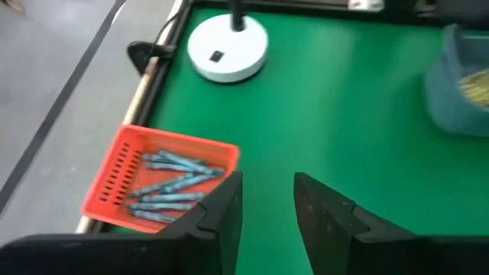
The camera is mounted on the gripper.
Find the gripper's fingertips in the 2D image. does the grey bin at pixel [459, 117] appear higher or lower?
higher

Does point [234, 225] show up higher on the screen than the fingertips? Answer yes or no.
no

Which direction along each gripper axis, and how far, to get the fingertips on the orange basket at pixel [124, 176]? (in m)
left 0.169 metres, down 0.098 metres and forward 0.187 metres

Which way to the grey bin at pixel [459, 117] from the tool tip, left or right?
right

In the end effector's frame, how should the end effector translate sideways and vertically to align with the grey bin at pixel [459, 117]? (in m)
right 0.247 metres and down 0.020 metres

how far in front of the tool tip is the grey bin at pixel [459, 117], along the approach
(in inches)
7.6 inches

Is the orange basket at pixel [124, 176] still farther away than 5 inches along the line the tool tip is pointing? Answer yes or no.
yes

